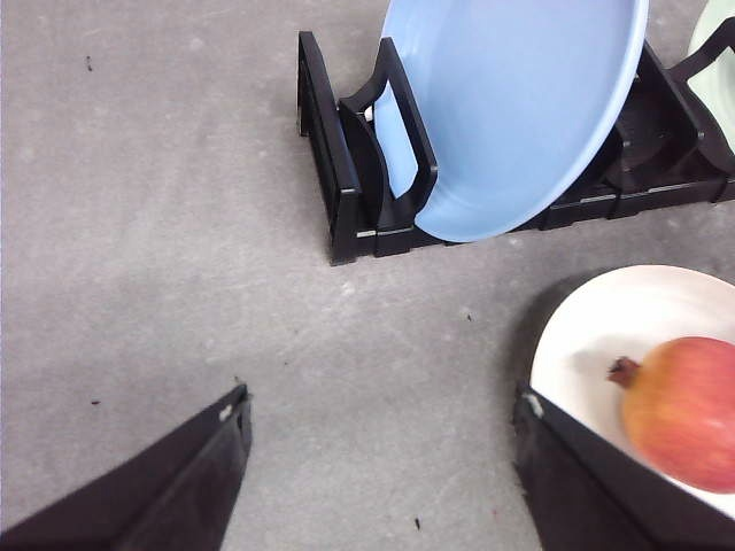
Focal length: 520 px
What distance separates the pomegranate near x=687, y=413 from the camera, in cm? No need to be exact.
26 centimeters from the camera.
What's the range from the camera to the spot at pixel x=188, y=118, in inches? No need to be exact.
It's roughly 15 inches from the lens.
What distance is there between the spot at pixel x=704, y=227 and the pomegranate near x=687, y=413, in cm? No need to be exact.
roughly 20 centimeters
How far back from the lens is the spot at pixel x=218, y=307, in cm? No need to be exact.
32 centimeters from the camera.
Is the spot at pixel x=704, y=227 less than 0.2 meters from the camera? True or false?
false
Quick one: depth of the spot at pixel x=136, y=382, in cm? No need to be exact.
Maybe 29 centimeters.
